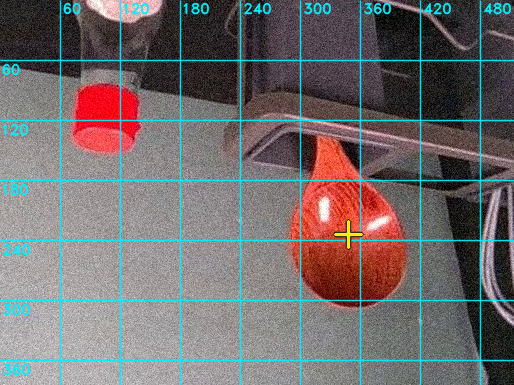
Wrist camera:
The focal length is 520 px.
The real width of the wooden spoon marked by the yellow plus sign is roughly 57mm.
